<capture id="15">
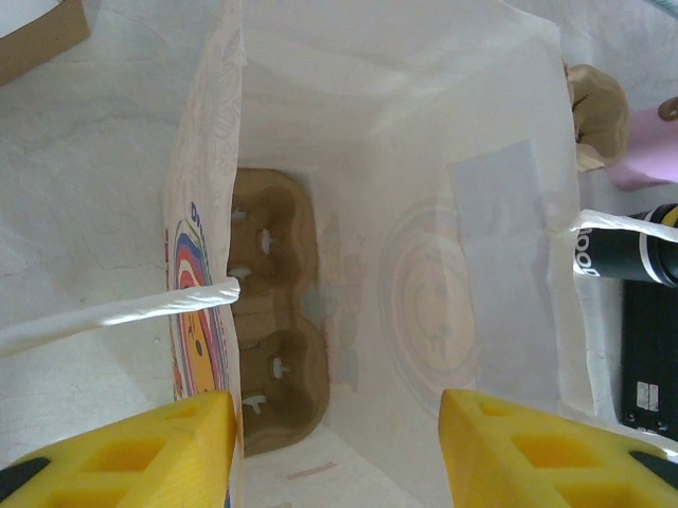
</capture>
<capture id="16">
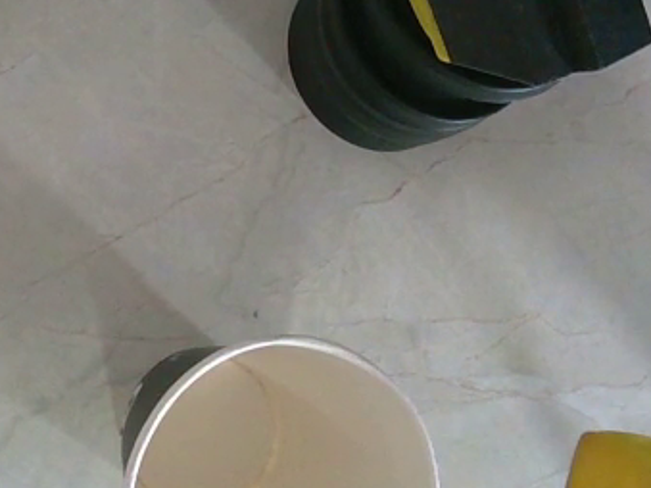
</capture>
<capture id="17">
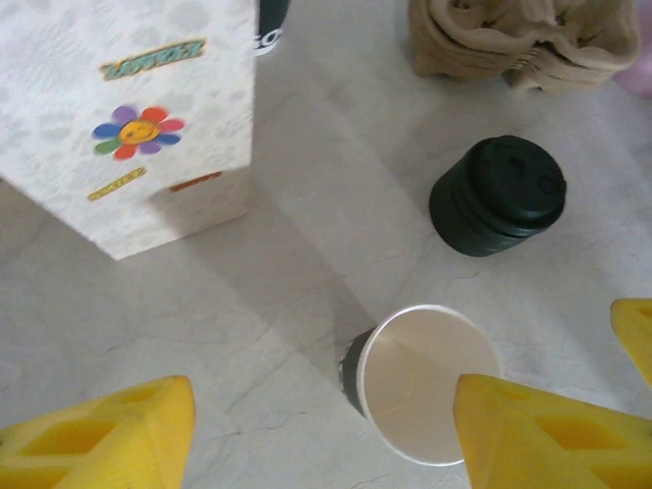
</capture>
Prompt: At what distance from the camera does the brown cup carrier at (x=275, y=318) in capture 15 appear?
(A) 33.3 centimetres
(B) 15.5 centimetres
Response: A

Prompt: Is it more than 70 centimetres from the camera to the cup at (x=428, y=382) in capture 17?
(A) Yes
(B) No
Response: B

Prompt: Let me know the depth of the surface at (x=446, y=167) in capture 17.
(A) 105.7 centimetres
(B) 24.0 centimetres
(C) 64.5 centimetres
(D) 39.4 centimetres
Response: D

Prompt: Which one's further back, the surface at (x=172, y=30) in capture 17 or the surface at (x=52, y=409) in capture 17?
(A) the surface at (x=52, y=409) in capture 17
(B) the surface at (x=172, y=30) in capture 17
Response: A

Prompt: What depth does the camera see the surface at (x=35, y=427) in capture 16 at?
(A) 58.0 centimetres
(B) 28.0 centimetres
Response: B

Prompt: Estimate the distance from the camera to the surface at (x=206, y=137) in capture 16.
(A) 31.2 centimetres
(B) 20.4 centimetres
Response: A

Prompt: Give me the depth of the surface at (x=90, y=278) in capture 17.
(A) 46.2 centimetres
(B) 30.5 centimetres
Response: B

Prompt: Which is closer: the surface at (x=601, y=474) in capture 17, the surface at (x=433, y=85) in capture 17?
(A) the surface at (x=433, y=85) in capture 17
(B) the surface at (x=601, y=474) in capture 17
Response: B

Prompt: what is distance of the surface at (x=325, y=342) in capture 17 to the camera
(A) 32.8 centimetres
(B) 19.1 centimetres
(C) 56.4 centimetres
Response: A

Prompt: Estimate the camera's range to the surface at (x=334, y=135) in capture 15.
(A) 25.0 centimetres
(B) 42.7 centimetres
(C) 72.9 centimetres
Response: A

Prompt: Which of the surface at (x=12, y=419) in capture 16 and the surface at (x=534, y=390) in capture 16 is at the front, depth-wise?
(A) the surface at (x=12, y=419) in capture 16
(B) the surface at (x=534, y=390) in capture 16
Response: A

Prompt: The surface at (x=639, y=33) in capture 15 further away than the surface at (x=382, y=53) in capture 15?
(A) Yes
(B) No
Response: A

